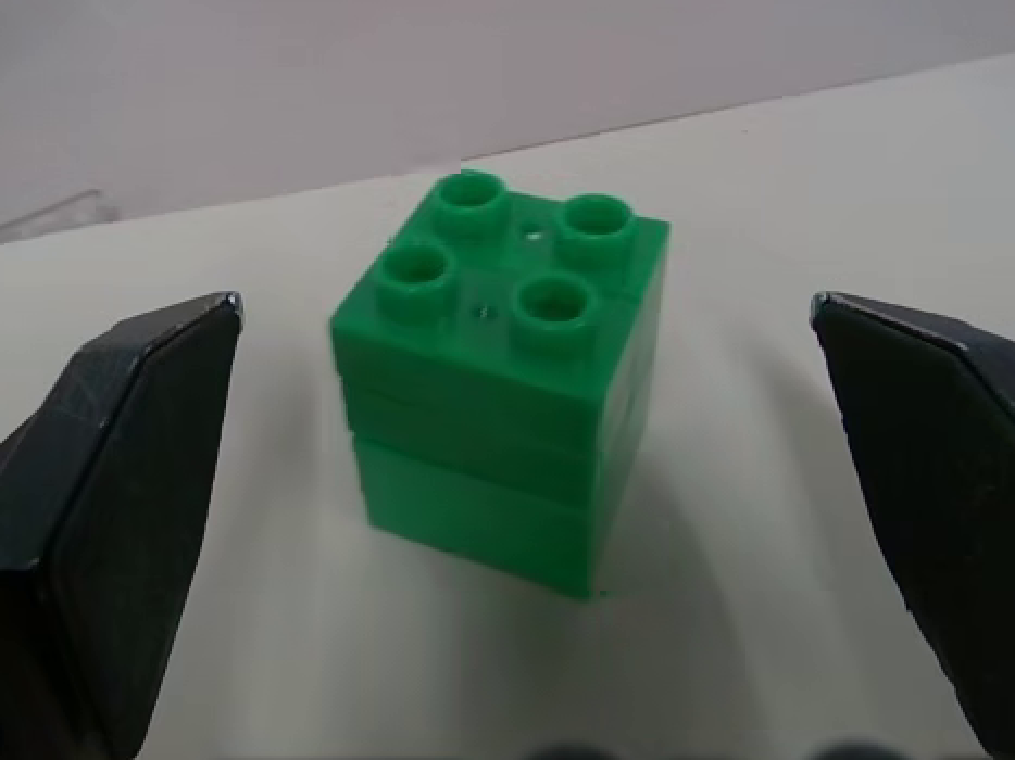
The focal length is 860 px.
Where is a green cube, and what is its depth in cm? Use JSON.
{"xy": [507, 378], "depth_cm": 8.8}
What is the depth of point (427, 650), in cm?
10.3
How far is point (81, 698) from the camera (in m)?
0.063
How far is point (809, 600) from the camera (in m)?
0.103
